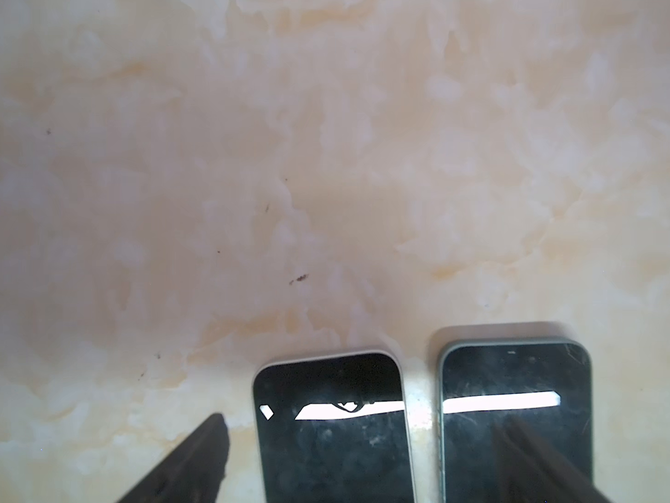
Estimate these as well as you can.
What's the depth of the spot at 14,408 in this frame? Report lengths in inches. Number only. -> 6.6
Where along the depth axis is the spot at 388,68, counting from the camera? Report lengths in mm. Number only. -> 154
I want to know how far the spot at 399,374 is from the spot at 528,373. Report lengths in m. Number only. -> 0.060
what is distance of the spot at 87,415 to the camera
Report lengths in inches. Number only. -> 6.4
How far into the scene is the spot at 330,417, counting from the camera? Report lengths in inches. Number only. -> 5.8
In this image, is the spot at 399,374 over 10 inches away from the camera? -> nope
